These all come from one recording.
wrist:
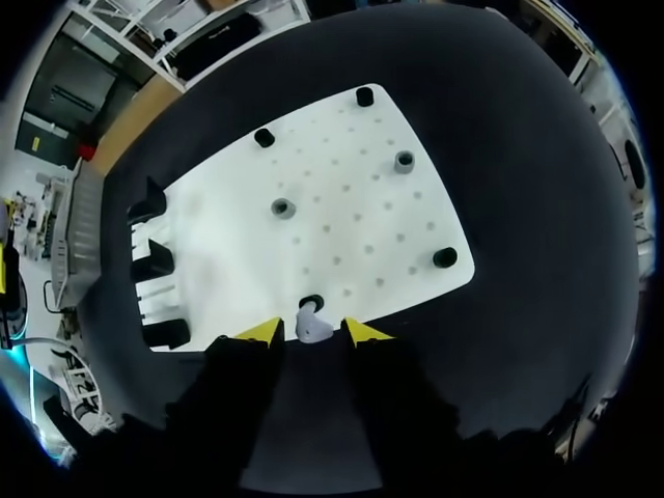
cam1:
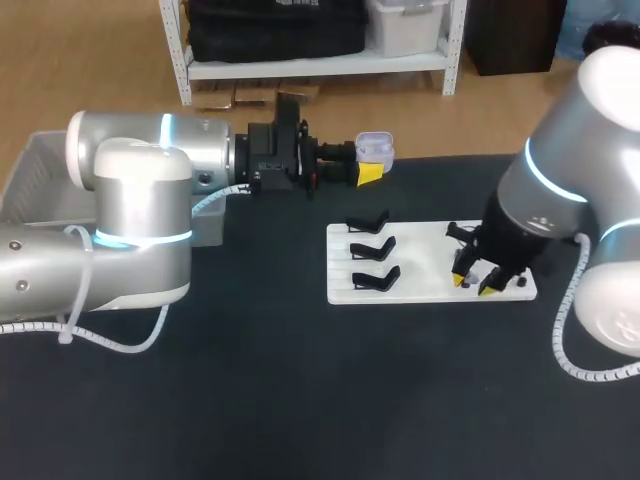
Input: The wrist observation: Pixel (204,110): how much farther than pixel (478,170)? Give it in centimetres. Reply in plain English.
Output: Something like 7.8 cm.
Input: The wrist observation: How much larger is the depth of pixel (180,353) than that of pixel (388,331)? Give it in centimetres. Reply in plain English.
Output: by 3.7 cm
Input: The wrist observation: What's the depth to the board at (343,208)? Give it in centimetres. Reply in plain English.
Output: Somewhere near 13.3 cm.
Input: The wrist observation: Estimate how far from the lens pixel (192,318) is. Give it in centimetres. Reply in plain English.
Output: The camera is 15.2 cm from pixel (192,318).
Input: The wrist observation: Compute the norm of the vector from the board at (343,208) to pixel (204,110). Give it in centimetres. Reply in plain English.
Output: About 20.7 cm, straight-line.
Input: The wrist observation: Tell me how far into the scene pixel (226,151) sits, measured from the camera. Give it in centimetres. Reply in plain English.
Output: Roughly 16.4 cm.
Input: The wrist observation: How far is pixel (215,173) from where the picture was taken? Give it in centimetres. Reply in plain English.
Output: Somewhere near 16.3 cm.
